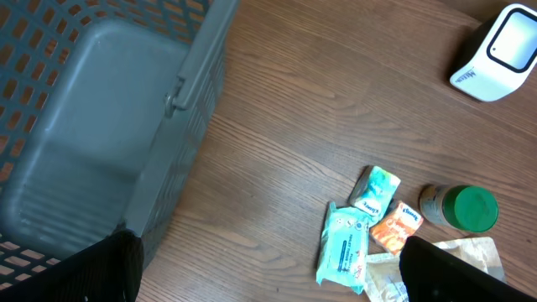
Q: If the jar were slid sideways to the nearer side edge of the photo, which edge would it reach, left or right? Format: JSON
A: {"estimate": "right"}
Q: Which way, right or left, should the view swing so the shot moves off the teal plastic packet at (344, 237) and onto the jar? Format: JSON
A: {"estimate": "right"}
